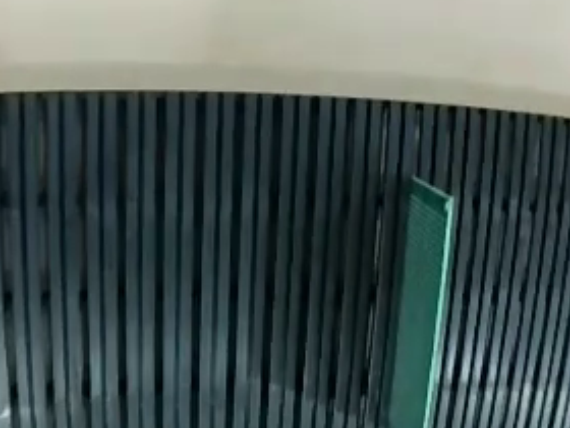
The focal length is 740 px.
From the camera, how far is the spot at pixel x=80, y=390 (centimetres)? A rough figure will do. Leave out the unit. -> 30
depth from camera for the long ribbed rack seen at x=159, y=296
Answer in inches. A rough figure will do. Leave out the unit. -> 12
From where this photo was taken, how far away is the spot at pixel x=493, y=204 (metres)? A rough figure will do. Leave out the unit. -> 0.33
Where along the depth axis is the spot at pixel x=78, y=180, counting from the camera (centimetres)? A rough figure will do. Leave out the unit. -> 29
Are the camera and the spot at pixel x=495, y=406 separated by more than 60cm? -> nope
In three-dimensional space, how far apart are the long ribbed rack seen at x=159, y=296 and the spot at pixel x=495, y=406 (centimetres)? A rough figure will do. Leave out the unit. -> 18
